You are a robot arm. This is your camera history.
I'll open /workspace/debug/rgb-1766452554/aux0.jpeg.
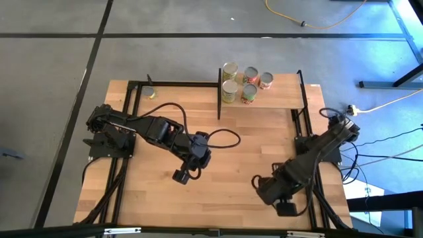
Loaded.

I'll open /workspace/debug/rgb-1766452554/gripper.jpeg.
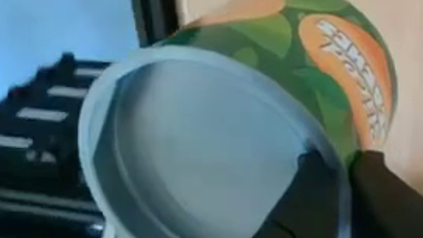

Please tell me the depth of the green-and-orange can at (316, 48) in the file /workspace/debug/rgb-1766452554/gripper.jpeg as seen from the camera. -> 0.104m
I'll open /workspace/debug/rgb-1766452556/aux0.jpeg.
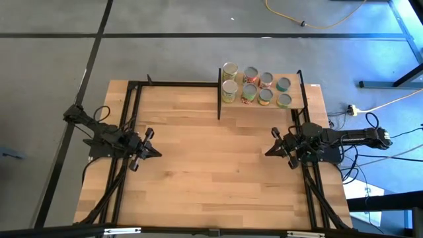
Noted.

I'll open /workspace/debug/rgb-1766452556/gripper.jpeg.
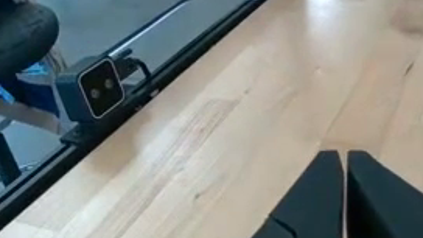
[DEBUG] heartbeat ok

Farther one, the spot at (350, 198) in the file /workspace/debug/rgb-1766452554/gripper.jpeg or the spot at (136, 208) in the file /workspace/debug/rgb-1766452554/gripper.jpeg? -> The spot at (136, 208) in the file /workspace/debug/rgb-1766452554/gripper.jpeg
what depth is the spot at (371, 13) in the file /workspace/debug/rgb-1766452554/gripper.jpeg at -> 0.266m
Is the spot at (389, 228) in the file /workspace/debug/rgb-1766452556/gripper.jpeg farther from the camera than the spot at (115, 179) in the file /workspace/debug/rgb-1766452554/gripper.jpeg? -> No
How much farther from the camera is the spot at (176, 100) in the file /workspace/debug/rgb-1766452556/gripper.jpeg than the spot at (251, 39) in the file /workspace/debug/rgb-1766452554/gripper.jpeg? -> 0.395m
